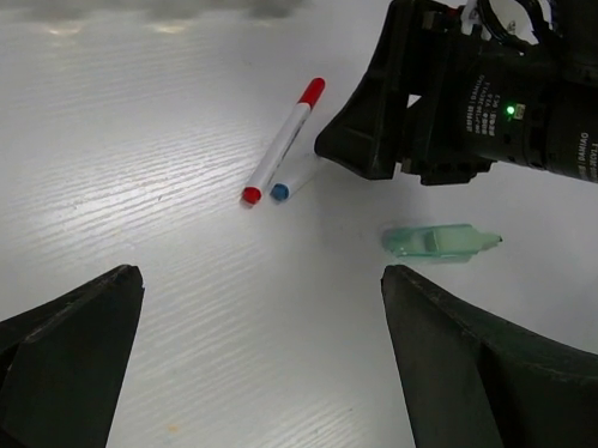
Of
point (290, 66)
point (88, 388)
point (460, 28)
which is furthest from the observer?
point (290, 66)

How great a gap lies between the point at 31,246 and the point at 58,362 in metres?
0.19

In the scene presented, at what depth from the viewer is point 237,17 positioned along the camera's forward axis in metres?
0.36

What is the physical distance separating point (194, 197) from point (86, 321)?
0.20 metres

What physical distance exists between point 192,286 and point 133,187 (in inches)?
2.83

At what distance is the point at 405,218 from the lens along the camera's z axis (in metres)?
0.38

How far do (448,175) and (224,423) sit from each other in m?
0.20

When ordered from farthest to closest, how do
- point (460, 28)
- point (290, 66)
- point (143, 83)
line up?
point (290, 66) > point (143, 83) > point (460, 28)

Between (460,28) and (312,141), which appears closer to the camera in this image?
(460,28)

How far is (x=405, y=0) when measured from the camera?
0.816 feet

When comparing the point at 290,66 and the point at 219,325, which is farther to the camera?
the point at 290,66

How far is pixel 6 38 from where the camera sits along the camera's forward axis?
27.9 cm

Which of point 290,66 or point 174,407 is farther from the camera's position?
point 290,66

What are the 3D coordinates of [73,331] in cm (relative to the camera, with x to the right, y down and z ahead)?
(-4.9, 2.3, 9.9)

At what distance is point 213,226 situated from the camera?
0.994 ft

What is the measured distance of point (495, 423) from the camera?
0.242 feet

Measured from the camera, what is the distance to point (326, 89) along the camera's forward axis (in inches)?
14.96

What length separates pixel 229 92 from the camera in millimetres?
339

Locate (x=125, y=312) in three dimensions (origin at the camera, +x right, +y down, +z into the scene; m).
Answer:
(-0.050, 0.025, 0.132)

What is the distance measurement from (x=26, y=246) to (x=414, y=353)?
225 mm

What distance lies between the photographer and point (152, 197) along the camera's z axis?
11.46 inches

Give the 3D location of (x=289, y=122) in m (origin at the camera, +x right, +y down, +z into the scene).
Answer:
(-0.007, -0.075, 0.350)

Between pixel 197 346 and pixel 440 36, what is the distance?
221 millimetres
